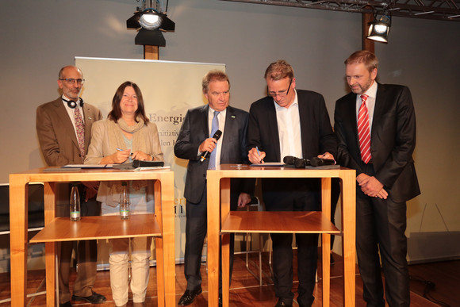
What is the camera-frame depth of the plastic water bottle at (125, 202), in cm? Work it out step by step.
Edge pixels: (124, 181), (124, 219)
Actual size parallel to the image plane: about 25.6 cm
Size in the image = 219 - 181 = 38 px
Focal length: about 380 px
Depth = focal length * actual size / size in the image = 380 * 25.6 / 38 = 256.0 cm
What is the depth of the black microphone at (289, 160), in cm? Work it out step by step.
Edge pixels: (283, 157), (298, 159)
Actual size parallel to the image plane: about 9.1 cm
Size in the image = sqrt((298 - 283)^2 + (159 - 157)^2) = 15 px
Depth = focal length * actual size / size in the image = 380 * 9.1 / 15 = 230.5 cm
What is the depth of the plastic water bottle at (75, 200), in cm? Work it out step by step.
Edge pixels: (74, 183), (75, 221)
Actual size parallel to the image plane: about 25.0 cm
Size in the image = sqrt((75 - 74)^2 + (221 - 183)^2) = 38 px
Depth = focal length * actual size / size in the image = 380 * 25.0 / 38 = 250.0 cm
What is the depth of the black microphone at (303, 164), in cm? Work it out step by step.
Edge pixels: (294, 164), (310, 164)
Actual size parallel to the image plane: about 9.0 cm
Size in the image = 310 - 294 = 16 px
Depth = focal length * actual size / size in the image = 380 * 9.0 / 16 = 213.8 cm
